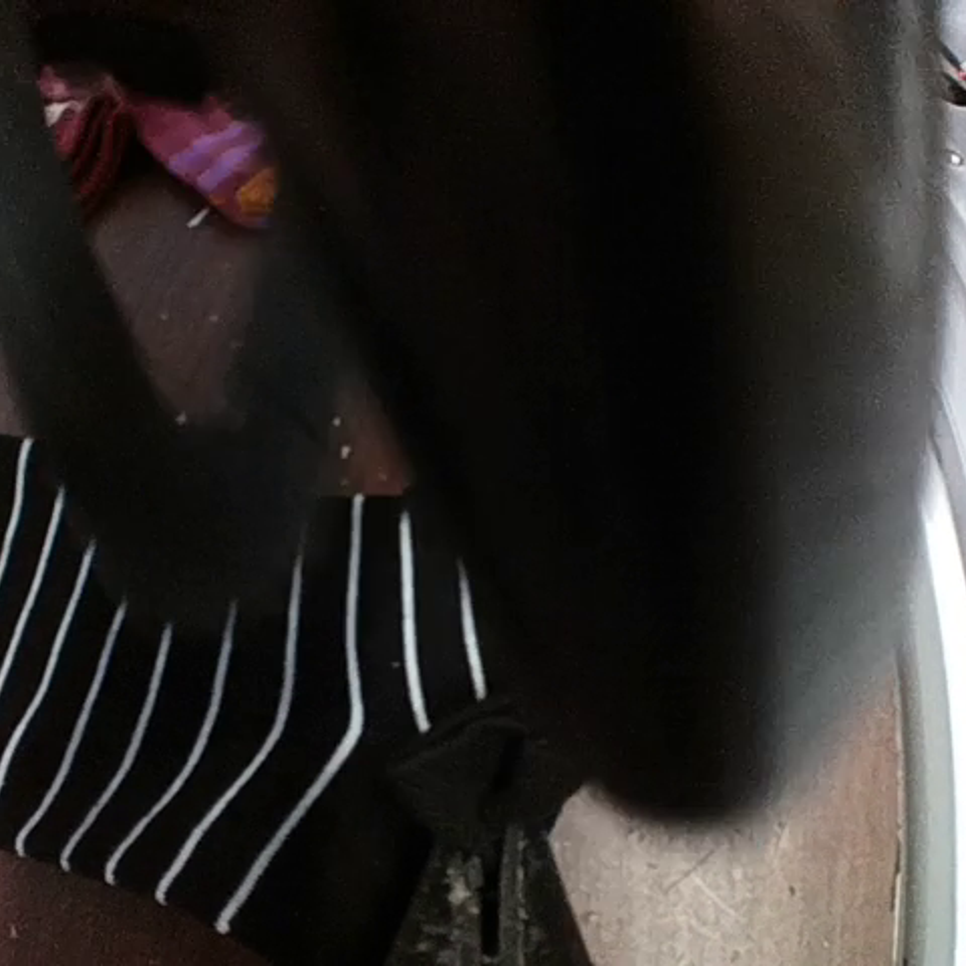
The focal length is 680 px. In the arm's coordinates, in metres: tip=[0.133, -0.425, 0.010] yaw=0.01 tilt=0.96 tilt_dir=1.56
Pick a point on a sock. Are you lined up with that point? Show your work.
Sock: at (200, 773)
Where the gripper would land if it went straight down: (490, 848)
Error right in the image ≈ -0.049 m
Error up in the image ≈ 0.008 m
Image right, in the arm's axes = (cos(yaw), sin(yaw)) = (cos(0.01), sin(0.01)) = (1.000, 0.010)
Image up, in the arm's axes = (-sin(yaw), cos(yaw)) = (-0.010, 1.000)
Move = error right * image right + error up * image up = -0.049 * (1.000, 0.010) + 0.008 * (-0.010, 1.000) = (-0.049, 0.008) m
Target = tip + move = (0.133, -0.425) + (-0.049, 0.008) = (0.084, -0.417) m
Length of the move = sqrt((-0.049)^2 + 0.008^2) = 0.050 m
Lined up (within 0.02 m)? 0.050 >= 0.02, so no
